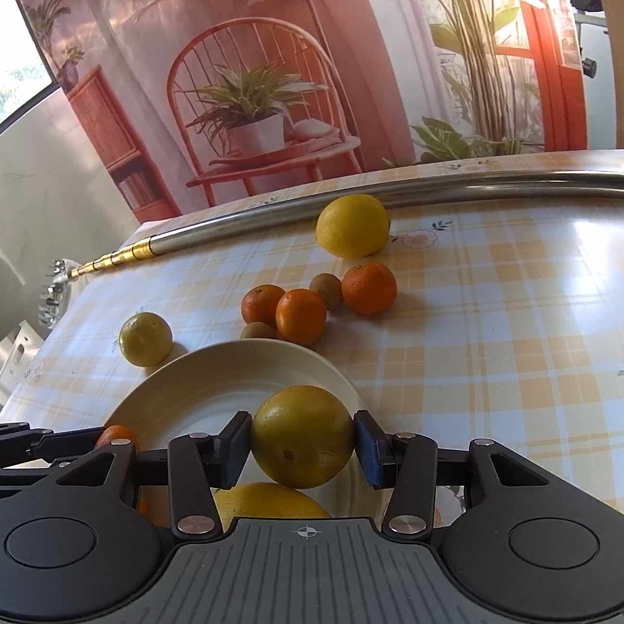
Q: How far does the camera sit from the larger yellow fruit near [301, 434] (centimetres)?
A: It's roughly 12.5 cm from the lens.
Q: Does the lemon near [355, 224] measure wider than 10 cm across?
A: no
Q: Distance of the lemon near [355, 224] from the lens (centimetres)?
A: Approximately 26.8 cm.
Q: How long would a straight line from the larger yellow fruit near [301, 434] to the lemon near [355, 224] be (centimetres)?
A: Estimated: 19.3 cm.
